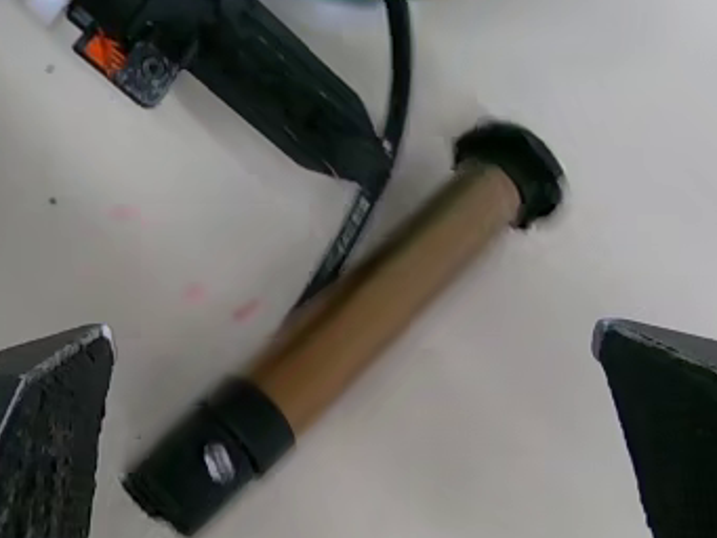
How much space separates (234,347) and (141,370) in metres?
0.033

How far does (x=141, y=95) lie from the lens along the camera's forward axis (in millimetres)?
236

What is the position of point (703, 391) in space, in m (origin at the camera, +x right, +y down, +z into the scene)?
(0.033, 0.012, 0.082)

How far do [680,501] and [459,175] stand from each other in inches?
9.28

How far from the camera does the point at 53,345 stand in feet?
0.284

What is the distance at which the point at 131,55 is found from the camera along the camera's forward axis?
0.231 meters

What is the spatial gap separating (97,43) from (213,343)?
105 millimetres

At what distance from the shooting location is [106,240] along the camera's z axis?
28.3cm

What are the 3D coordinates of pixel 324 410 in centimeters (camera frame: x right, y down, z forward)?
(-1.2, 4.6, 26.6)

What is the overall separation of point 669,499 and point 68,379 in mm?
65

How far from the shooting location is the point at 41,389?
7.5cm

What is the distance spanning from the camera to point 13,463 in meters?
0.067

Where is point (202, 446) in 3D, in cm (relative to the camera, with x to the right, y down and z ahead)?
(-4.6, 5.2, 23.6)

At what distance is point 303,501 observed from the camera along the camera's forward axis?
266 mm

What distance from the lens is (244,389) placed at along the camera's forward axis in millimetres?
249

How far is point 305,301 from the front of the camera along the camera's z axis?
0.961ft

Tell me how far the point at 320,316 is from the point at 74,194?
98 millimetres
